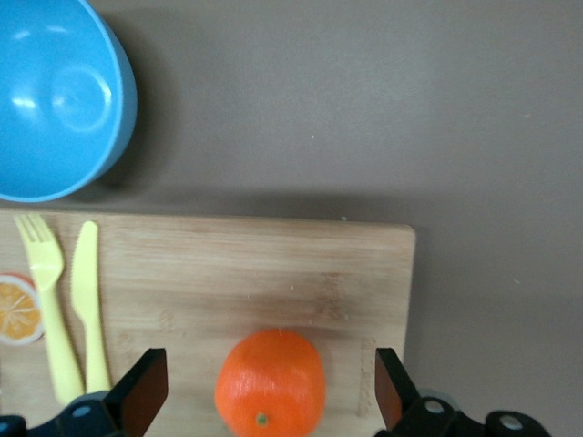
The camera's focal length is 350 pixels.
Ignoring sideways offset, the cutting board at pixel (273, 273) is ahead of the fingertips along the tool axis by 9.4 cm.
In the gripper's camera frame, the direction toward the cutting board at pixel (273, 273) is up.
